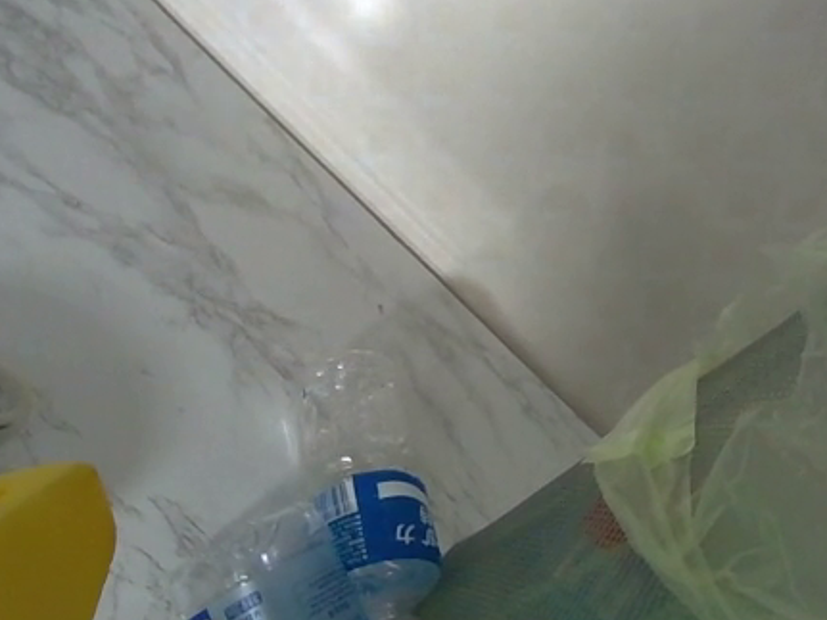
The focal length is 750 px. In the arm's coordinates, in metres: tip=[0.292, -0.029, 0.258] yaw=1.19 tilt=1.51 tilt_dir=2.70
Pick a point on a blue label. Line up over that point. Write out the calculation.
Blue label: at (329, 574)
Going straight down, the gripper lands: below the picture
Offset right in the picture ≈ 0.099 m
Offset up in the picture ≈ 0.122 m
Picture right, in the arm's axes = (cos(yaw), sin(yaw)) = (cos(1.19), sin(1.19)) = (0.372, 0.928)
Picture up, in the arm's axes = (-sin(yaw), cos(yaw)) = (-0.928, 0.372)
Move = offset right * picture right + offset up * picture up = 0.099 * (0.372, 0.928) + 0.122 * (-0.928, 0.372) = (-0.076, 0.137) m
Goal = tip + move = (0.292, -0.029) + (-0.076, 0.137) = (0.216, 0.108) m
Length of the move = sqrt((-0.076)^2 + 0.137^2) = 0.157 m
Lined up before moving (within 0.02 m)? 0.157 >= 0.02, so no
